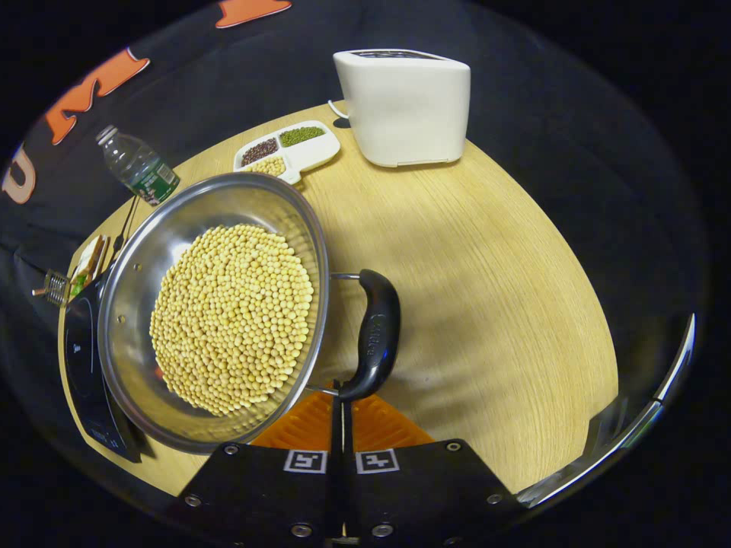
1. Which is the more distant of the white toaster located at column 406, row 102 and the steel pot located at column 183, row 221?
Between the white toaster located at column 406, row 102 and the steel pot located at column 183, row 221, the one lying at greater depth is the steel pot.
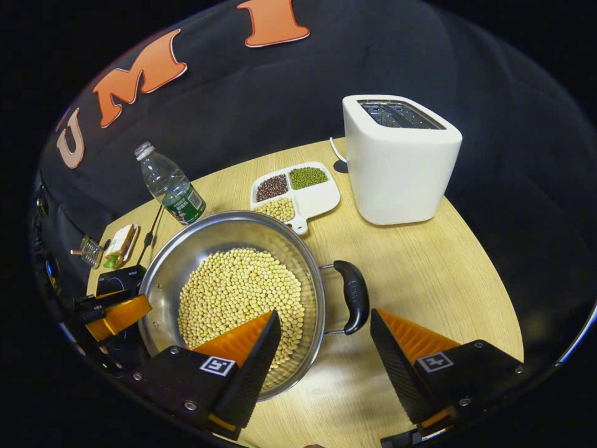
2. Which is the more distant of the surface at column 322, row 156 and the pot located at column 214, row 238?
Between the surface at column 322, row 156 and the pot located at column 214, row 238, the one lying at greater depth is the surface at column 322, row 156.
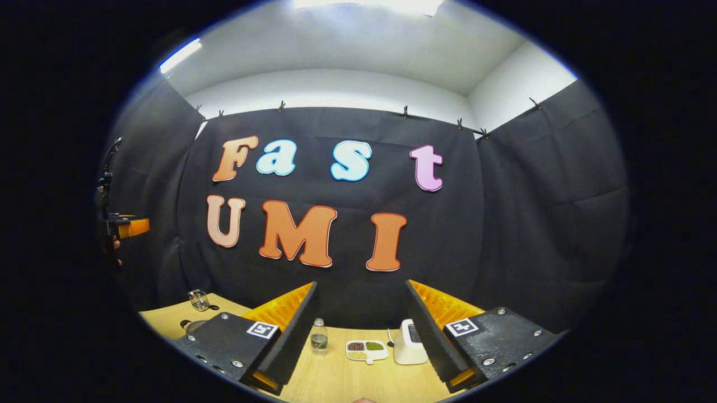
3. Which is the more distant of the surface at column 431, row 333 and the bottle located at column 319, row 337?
Between the surface at column 431, row 333 and the bottle located at column 319, row 337, the one lying at greater depth is the bottle located at column 319, row 337.
